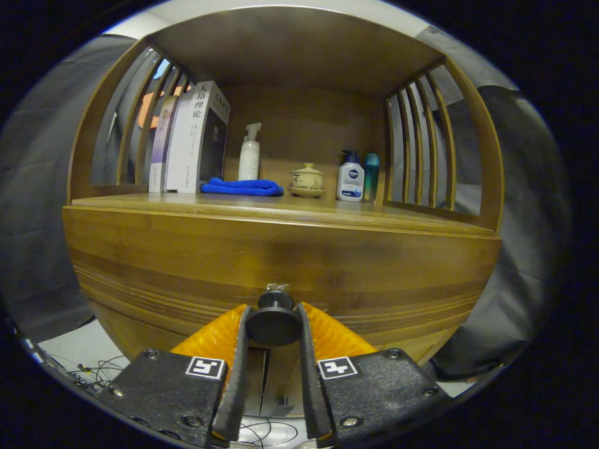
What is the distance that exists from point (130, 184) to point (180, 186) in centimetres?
9.9

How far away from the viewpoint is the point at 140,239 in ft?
0.433

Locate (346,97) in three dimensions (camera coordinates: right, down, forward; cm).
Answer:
(14.3, -40.3, 43.7)

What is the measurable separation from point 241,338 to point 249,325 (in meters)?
0.018

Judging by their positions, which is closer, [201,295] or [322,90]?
[201,295]

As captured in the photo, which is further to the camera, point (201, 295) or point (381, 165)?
point (381, 165)

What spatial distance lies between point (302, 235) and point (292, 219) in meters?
0.015

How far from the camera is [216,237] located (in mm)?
139

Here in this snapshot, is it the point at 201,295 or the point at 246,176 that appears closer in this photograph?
the point at 201,295

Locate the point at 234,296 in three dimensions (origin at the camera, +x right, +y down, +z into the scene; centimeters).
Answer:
(-5.1, 6.7, 14.6)

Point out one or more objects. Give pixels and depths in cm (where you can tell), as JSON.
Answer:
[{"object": "wooden countertop", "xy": [272, 209]}, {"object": "dark round knob", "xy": [273, 321], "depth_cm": 10.7}, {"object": "folded blue cloth", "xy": [244, 186], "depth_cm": 33.4}, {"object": "lidded jar", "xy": [307, 179], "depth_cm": 40.5}, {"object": "drawer", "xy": [279, 268], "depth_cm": 14.6}]

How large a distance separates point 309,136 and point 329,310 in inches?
17.91

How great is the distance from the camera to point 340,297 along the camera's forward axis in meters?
0.151

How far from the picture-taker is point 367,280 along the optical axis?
5.90 inches

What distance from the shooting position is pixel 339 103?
17.36 inches

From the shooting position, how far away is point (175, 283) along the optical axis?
5.51 inches

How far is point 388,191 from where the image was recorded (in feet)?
1.568

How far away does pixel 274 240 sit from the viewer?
0.143 m
